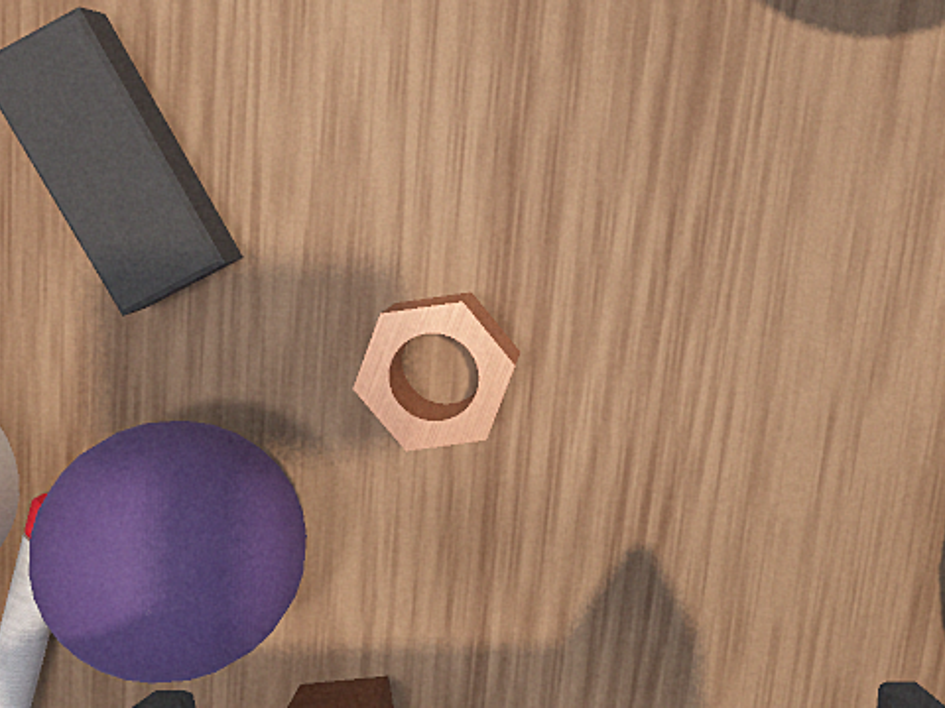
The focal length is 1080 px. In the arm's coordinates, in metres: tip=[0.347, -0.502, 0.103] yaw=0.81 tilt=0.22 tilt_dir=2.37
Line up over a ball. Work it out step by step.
Ball: at (168, 551)
Spot straight below the gripper: (567, 445)
Gap right in the image ~ -0.077 m
Gap up in the image ~ -0.005 m
Image right, in the arm's axes = (cos(yaw), sin(yaw)) = (cos(0.81), sin(0.81)) = (0.689, 0.724)
Image up, in the arm's axes = (-sin(yaw), cos(yaw)) = (-0.724, 0.689)
Move = gap right * image right + gap up * image up = -0.077 * (0.689, 0.724) + (-0.005) * (-0.724, 0.689) = (-0.049, -0.059) m
Goal = tip + move = (0.347, -0.502) + (-0.049, -0.059) = (0.298, -0.561) m
Length of the move = sqrt((-0.049)**2 + (-0.059)**2) = 0.077 m
Lined up before moving (within 0.02 m)? 0.077 >= 0.02, so no
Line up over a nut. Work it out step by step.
Nut: at (406, 402)
Spot straight below the gripper: (567, 445)
Gap right in the image ~ -0.036 m
Gap up in the image ~ 0.015 m
Image right, in the arm's axes = (cos(yaw), sin(yaw)) = (cos(0.81), sin(0.81)) = (0.689, 0.724)
Image up, in the arm's axes = (-sin(yaw), cos(yaw)) = (-0.724, 0.689)
Move = gap right * image right + gap up * image up = -0.036 * (0.689, 0.724) + 0.015 * (-0.724, 0.689) = (-0.036, -0.016) m
Goal = tip + move = (0.347, -0.502) + (-0.036, -0.016) = (0.311, -0.518) m
Length of the move = sqrt((-0.036)**2 + (-0.016)**2) = 0.039 m
Lined up before moving (within 0.02 m)? 0.039 >= 0.02, so no
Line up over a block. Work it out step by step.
Block: at (109, 158)
Spot straight below the gripper: (567, 445)
Gap right in the image ~ -0.098 m
Gap up in the image ~ 0.071 m
Image right, in the arm's axes = (cos(yaw), sin(yaw)) = (cos(0.81), sin(0.81)) = (0.689, 0.724)
Image up, in the arm's axes = (-sin(yaw), cos(yaw)) = (-0.724, 0.689)
Move = gap right * image right + gap up * image up = -0.098 * (0.689, 0.724) + 0.071 * (-0.724, 0.689) = (-0.119, -0.022) m
Goal = tip + move = (0.347, -0.502) + (-0.119, -0.022) = (0.228, -0.524) m
Length of the move = sqrt((-0.119)**2 + (-0.022)**2) = 0.121 m
Lined up before moving (within 0.02 m)? 0.121 >= 0.02, so no
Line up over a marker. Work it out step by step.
Marker: at (18, 636)
Spot straight below the gripper: (567, 445)
Gap right in the image ~ -0.133 m
Gap up in the image ~ -0.043 m
Image right, in the arm's axes = (cos(yaw), sin(yaw)) = (cos(0.81), sin(0.81)) = (0.689, 0.724)
Image up, in the arm's axes = (-sin(yaw), cos(yaw)) = (-0.724, 0.689)
Move = gap right * image right + gap up * image up = -0.133 * (0.689, 0.724) + (-0.043) * (-0.724, 0.689) = (-0.061, -0.126) m
Goal = tip + move = (0.347, -0.502) + (-0.061, -0.126) = (0.286, -0.628) m
Length of the move = sqrt((-0.061)**2 + (-0.126)**2) = 0.140 m
Lined up before moving (within 0.02 m)? 0.140 >= 0.02, so no
